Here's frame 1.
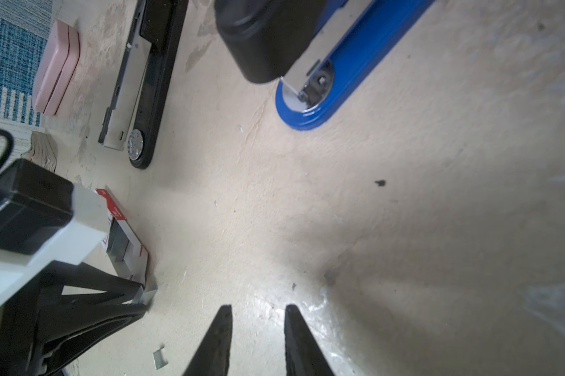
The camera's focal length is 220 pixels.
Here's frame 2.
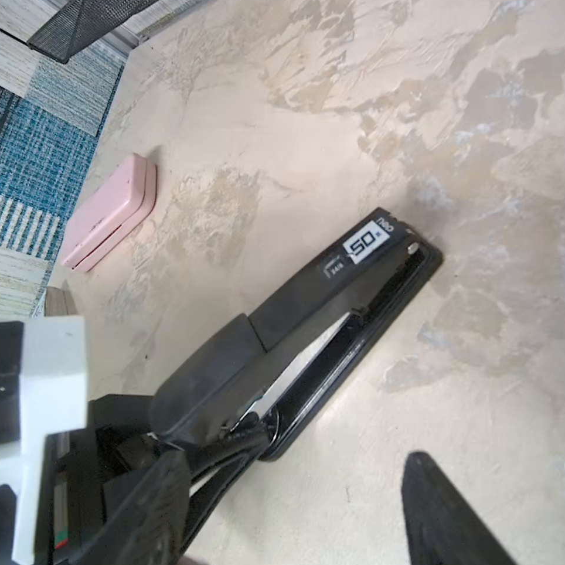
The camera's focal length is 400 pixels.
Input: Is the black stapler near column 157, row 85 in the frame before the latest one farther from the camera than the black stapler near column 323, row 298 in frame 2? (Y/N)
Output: Y.
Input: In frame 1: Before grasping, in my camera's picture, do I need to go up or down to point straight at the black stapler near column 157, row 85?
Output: Up.
